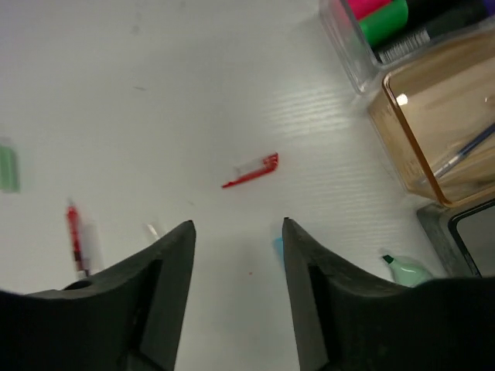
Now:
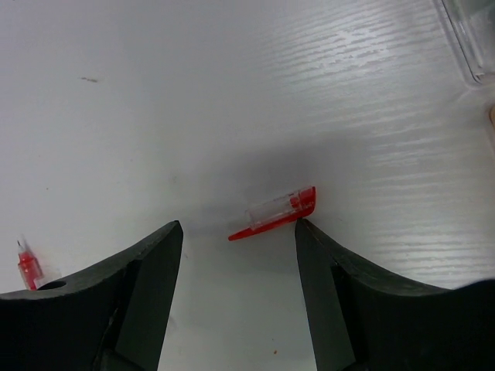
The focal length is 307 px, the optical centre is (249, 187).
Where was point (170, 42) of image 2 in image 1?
[195, 68]
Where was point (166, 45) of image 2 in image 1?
[192, 69]
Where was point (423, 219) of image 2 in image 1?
[340, 169]
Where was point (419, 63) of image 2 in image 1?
[332, 82]
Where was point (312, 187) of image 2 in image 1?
[276, 153]
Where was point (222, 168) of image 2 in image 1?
[221, 141]
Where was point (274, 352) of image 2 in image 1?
[251, 270]
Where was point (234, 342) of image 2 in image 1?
[223, 265]
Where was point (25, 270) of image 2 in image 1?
[70, 220]
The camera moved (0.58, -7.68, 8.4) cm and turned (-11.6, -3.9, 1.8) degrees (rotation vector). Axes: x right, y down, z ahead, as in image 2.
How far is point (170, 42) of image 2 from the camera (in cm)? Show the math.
Same point in image 1: (195, 68)
Lens distortion: small
Without the rotation = (195, 68) rotated by (11.6, 3.9, -1.8) degrees = (207, -7)
Parallax in y = -7 - 42 = -49 px
Pixels from centre = -7 - 187 = -194 px
Depth = (focal length * move down - pixels from centre * move ahead) / parallax = (307 * (-7.68) - (-194) * 8.4) / (-49) = (-2357.76 - (-1629.6)) / (-49) = -728.16 / (-49) = 14.9 cm
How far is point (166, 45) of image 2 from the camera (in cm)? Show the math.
Same point in image 1: (192, 69)
Lens distortion: small
Without the rotation = (192, 69) rotated by (11.6, 3.9, -1.8) degrees = (204, -6)
Parallax in y = -6 - 45 = -51 px
Pixels from centre = -6 - 187 = -193 px
Depth = (focal length * move down - pixels from centre * move ahead) / parallax = (307 * (-7.68) - (-193) * 8.4) / (-51) = (-2357.76 - (-1621.2)) / (-51) = -736.56 / (-51) = 14.4 cm
